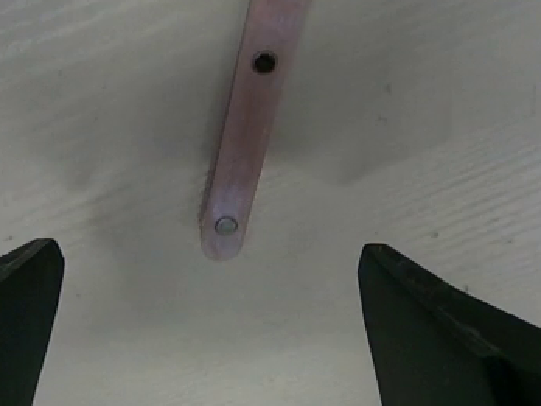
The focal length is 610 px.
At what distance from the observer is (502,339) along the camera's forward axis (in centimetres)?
8.8

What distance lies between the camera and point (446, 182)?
0.169 meters

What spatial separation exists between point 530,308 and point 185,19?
141 millimetres

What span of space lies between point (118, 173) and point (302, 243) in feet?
0.180

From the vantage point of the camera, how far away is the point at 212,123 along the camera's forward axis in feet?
0.497

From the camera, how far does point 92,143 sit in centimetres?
15.0

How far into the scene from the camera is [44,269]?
0.136 m

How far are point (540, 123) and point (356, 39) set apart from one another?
2.22 inches

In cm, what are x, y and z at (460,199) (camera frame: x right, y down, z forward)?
(5.3, -0.1, 17.2)

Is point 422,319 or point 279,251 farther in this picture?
point 279,251

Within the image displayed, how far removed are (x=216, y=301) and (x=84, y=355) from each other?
46 mm

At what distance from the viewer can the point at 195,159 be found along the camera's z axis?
156mm

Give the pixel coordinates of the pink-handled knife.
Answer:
[260, 58]

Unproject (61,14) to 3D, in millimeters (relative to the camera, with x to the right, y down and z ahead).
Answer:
(-47, -42, 133)

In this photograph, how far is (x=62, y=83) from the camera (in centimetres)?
14.1

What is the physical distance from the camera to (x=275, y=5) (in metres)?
0.136

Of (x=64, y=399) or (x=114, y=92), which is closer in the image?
(x=114, y=92)

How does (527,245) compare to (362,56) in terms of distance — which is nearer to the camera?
(362,56)
